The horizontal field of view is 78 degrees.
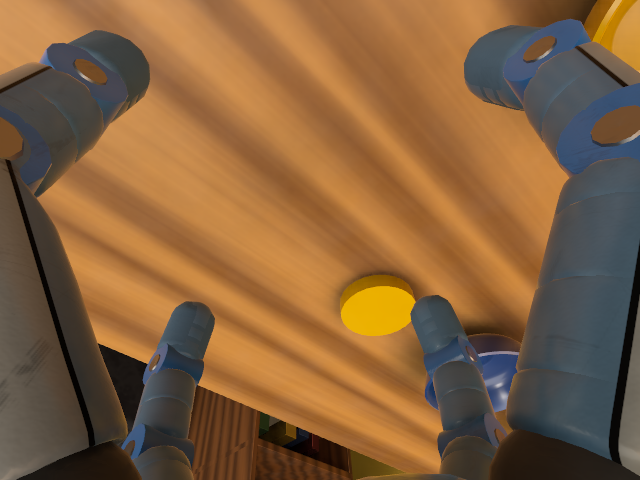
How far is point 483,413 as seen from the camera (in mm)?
129

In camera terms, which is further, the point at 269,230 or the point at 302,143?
the point at 269,230

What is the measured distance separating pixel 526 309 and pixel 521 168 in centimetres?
15.6

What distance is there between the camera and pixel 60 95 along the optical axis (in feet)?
0.235

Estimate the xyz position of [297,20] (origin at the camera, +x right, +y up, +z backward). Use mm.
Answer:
(-12, 116, -210)

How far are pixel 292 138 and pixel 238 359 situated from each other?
24.4 centimetres

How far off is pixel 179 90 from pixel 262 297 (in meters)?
0.180

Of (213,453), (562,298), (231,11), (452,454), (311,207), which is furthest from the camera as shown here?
(213,453)

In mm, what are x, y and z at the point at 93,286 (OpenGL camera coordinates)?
(-186, -38, -328)

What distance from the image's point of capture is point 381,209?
0.289m

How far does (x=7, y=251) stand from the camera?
4.8cm

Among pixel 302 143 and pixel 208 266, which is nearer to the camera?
pixel 302 143

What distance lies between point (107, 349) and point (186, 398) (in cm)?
135.2

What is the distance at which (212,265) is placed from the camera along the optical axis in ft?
1.043

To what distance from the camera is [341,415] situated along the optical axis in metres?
0.479

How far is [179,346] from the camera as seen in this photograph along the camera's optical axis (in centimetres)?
15.2

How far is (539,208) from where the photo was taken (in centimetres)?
29.4

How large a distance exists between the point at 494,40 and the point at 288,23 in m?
0.145

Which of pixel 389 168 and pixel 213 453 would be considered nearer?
pixel 389 168

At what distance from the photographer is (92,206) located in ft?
0.914

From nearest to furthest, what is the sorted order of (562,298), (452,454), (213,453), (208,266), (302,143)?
(562,298)
(452,454)
(302,143)
(208,266)
(213,453)

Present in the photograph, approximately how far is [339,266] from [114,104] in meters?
0.252

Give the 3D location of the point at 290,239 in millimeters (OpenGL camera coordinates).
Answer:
(-23, 0, -304)
